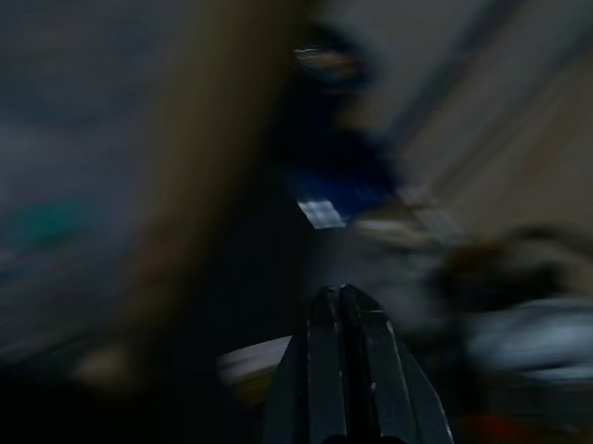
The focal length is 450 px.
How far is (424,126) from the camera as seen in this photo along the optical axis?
917 millimetres

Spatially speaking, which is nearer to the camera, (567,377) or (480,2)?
(567,377)

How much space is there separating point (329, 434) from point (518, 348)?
0.21 meters

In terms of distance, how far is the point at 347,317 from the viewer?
0.306ft

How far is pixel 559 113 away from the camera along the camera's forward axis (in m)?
0.82

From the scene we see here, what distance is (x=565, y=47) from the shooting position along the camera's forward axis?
825 millimetres

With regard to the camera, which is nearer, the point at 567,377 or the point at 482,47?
the point at 567,377

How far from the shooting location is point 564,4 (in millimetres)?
823

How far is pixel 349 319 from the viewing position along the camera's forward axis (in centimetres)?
9.2

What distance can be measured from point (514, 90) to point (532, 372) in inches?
29.91

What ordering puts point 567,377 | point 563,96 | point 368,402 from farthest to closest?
point 563,96 → point 567,377 → point 368,402

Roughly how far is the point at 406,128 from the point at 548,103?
26.8 cm

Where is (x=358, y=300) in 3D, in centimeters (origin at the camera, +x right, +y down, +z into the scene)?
(1.4, 1.7, 9.7)

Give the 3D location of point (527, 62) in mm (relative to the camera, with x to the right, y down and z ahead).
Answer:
(440, -304, 840)

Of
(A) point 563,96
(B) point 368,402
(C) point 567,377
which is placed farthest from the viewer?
(A) point 563,96

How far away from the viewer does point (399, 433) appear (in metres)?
0.07

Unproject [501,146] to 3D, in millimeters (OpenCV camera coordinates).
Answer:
(398, -147, 856)

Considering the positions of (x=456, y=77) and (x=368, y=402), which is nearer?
(x=368, y=402)

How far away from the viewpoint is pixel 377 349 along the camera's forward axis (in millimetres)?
81

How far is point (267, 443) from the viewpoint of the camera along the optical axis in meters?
0.07
